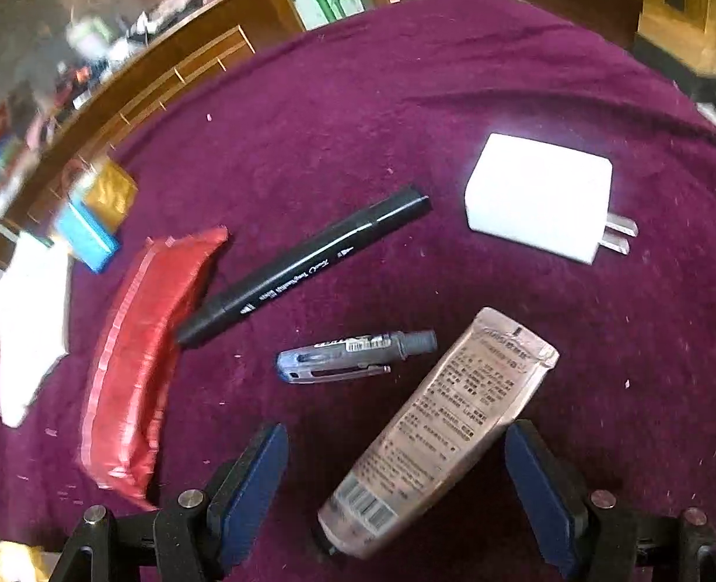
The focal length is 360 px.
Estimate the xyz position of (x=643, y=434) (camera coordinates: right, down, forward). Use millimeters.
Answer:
(105, 50, 93)

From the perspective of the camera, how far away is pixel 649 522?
5.0 centimetres

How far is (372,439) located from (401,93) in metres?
0.234

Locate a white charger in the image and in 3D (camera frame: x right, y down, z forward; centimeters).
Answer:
(541, 207), at (7.3, -3.6, 12.9)

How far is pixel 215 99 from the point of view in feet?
1.205

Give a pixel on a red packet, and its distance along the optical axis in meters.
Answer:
(145, 359), 0.168 meters

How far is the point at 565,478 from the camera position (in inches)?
2.68

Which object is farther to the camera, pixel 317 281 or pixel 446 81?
pixel 446 81

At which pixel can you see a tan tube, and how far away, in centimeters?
(436, 435), 10.6 centimeters

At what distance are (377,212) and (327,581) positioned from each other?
0.538 ft

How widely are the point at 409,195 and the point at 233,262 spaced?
11.0 centimetres

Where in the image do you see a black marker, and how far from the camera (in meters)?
(302,277), 0.174 meters

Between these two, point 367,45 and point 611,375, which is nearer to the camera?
point 611,375

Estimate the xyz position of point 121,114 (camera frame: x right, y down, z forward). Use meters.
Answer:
(-0.687, -0.527, 0.774)

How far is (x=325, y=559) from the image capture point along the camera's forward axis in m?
0.112

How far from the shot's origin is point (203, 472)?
0.486 feet

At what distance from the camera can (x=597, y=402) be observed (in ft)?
0.350

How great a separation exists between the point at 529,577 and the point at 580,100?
0.262 meters

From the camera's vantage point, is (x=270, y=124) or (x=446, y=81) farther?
(x=270, y=124)

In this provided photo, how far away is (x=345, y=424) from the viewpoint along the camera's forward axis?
0.453 feet

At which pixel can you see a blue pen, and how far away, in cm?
[355, 356], 14.4 cm

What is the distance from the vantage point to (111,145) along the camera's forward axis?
82.5 cm
